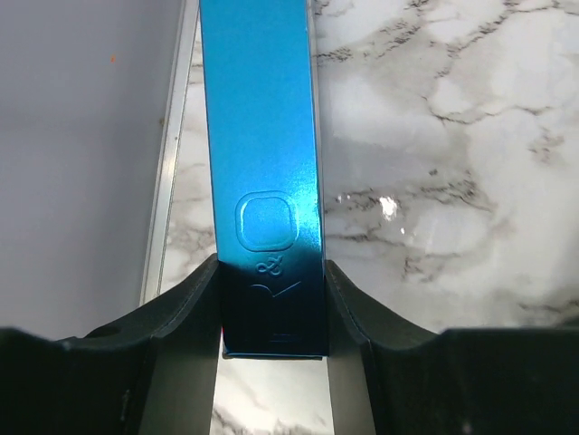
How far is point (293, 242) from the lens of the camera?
0.417 ft

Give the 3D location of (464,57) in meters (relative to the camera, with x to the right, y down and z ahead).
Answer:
(0.086, -0.082, 0.175)

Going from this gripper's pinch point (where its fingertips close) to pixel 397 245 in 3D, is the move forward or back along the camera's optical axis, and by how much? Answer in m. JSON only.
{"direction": "forward", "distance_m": 0.040}

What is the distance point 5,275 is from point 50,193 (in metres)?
0.041

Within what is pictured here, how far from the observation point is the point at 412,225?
18.7cm

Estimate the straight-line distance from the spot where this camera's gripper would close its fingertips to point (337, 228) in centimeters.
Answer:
5.7

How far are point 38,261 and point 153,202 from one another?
0.067 m

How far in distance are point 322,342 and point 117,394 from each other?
0.262 ft

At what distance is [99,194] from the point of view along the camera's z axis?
0.198m

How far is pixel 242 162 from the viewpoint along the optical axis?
128 millimetres

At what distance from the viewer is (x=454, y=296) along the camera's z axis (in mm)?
187

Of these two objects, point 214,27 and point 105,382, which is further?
point 214,27

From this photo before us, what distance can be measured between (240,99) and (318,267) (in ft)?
0.218

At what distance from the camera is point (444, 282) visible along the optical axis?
187 millimetres

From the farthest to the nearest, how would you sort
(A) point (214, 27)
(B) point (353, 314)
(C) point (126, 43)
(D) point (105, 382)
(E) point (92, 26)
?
(C) point (126, 43)
(E) point (92, 26)
(A) point (214, 27)
(B) point (353, 314)
(D) point (105, 382)

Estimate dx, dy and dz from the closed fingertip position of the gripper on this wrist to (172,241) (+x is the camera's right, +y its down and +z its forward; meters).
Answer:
(-0.065, -0.007, 0.062)

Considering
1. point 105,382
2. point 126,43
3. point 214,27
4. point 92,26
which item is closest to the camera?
point 105,382

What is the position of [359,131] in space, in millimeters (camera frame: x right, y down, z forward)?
(36, -47, 187)

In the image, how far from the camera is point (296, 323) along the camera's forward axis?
127 mm

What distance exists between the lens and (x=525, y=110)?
173 mm

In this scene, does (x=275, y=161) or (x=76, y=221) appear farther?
(x=76, y=221)

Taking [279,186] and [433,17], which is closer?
[279,186]

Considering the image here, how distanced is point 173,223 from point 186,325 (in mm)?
128

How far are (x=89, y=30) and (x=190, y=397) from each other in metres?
0.175

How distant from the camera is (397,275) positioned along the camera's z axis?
0.191 metres

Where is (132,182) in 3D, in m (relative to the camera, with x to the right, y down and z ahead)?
(-0.097, -0.024, 0.215)

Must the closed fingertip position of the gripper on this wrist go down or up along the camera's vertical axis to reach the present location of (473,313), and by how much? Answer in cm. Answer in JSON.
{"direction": "down", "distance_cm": 2.9}
